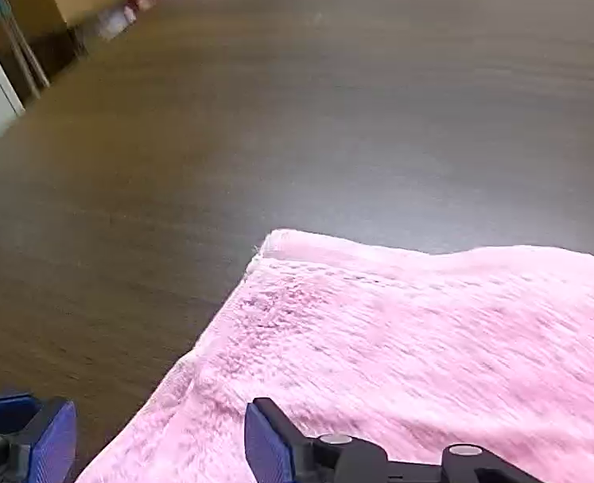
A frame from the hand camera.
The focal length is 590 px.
Depth to the surface at <588, 5>, please. (Unit: metres) No need to be exact. Just the number.
0.41
Please tell me the depth of the surface at <491, 388> as seen from the camera. (Unit: metres) No need to be exact. Just the number.
0.18
in the picture how much farther away the surface at <504, 109> is than the surface at <528, 179>
(Unit: metres) No need to be exact. Just the number.
0.05
The surface at <564, 406>: less than 0.082m from camera?
no
How much distance separates the camera from the surface at <220, 11> in metres? No need to be exact. Just the number.
0.52
distance camera the surface at <192, 183>
(Unit: metres) No need to be exact. Just the number.
0.33
